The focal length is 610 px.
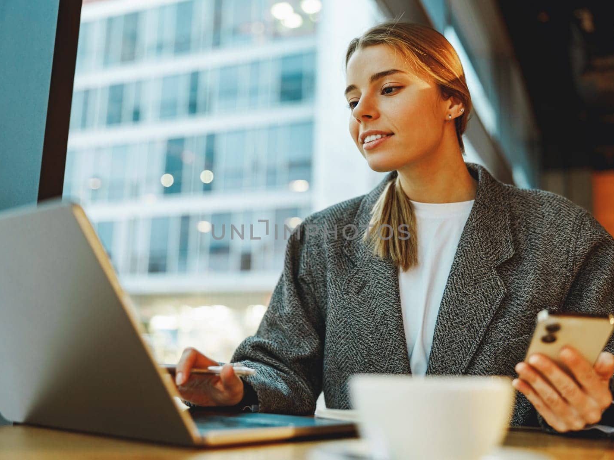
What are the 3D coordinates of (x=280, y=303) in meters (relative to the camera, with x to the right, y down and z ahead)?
(-0.05, 0.14, 1.16)

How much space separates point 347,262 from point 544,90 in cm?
362

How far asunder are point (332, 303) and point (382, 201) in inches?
10.1

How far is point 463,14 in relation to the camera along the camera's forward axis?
311 centimetres

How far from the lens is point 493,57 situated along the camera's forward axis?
12.1 ft

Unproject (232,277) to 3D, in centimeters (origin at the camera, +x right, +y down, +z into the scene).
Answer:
(-168, 107, 1391)

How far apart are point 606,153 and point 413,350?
3.94m

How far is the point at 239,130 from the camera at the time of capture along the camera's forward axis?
43.7 ft

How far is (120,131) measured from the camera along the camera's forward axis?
592 inches

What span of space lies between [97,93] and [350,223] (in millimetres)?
15162

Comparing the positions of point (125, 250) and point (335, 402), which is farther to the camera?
point (125, 250)

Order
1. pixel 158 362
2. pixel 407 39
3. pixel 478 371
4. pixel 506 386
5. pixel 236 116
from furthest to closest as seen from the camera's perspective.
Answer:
pixel 236 116 > pixel 407 39 > pixel 478 371 > pixel 158 362 > pixel 506 386

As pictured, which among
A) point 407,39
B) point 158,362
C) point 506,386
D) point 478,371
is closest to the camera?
point 506,386

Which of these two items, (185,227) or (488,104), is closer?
(488,104)

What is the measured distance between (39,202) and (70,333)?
0.47 m

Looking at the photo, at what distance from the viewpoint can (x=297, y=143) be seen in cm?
1262

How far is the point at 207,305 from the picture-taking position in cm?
1435

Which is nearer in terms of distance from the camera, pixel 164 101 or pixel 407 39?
pixel 407 39

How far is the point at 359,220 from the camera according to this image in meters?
1.27

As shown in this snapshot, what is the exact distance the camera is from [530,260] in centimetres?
111

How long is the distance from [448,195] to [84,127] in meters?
15.2

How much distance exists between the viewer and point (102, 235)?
14.0 metres

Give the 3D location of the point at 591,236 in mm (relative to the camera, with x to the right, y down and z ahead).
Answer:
(504, 12, 1087)
